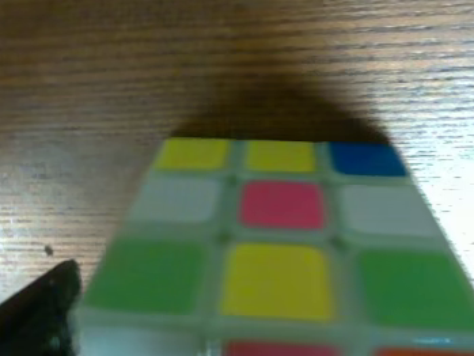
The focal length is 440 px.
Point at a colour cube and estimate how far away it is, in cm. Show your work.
Location: (280, 267)
Opposite edges: (106, 254), (452, 254)
Span in pixels = 452 - 106 = 346 px
True span: about 5.8 cm
Depth = focal length * true span / span in pixels = 440 * 5.8 / 346 = 7.4 cm
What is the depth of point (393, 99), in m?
0.10
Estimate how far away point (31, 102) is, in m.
0.11
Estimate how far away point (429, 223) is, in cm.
8.1
